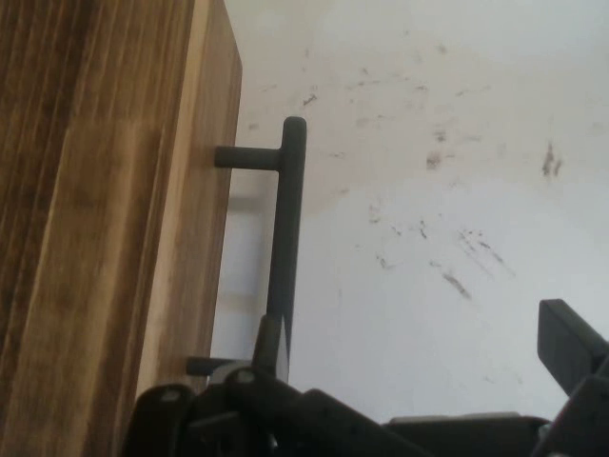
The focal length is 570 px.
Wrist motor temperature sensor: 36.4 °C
Tell me the distance from the viewpoint to the spot at 8,218. Use millimetres.
Answer:
275 millimetres
Camera distance of the spot at 387,312? Use millimetres.
Answer:
387 millimetres
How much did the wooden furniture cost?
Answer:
The photo can't show what the wooden furniture cost, so I can't tell.
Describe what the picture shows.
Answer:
A black gripper is next to a dark bar handle on a brown wooden piece, with a pale, scuffed surface behind them.
Which of the handle located at 286,228 or the spot at 44,201 is the shorter distance from the camera?
Answer:
The spot at 44,201
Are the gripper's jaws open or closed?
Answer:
The gripper's jaws are open.
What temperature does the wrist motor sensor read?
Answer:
The wrist motor sensor reads 36.4 °C.
